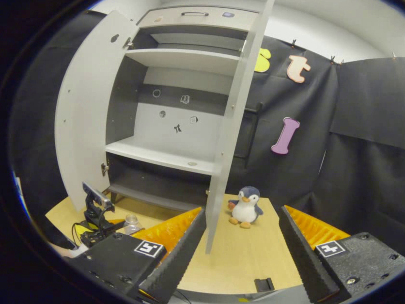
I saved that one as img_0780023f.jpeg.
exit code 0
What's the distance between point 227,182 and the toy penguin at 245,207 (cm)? 43.0
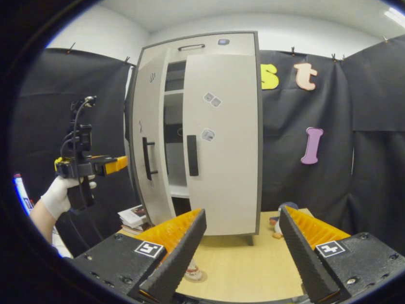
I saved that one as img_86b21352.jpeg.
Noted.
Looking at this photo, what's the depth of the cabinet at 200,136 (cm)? 52.7
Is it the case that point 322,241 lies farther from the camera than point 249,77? Nope.
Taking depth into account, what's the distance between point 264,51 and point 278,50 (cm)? 12.1
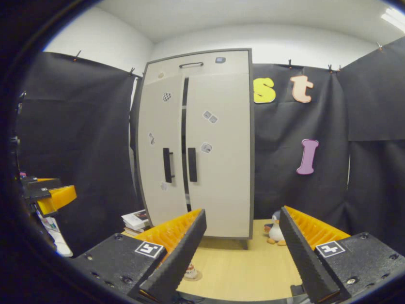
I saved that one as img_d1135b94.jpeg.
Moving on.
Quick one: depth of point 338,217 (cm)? 84.2
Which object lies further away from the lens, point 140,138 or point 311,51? point 311,51
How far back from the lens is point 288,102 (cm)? 100.1
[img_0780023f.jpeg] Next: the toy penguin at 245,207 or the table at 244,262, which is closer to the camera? table
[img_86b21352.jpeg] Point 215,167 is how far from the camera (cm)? 54.0
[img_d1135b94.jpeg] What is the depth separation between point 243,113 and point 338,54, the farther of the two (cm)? 18.7
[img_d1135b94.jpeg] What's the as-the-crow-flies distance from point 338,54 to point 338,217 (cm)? 182.0
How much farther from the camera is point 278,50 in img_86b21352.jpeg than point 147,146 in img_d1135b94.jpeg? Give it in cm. 20.8
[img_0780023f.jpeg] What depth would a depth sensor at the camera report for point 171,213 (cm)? 75.6
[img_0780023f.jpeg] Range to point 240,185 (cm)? 114.4
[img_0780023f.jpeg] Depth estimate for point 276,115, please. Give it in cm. 97.0
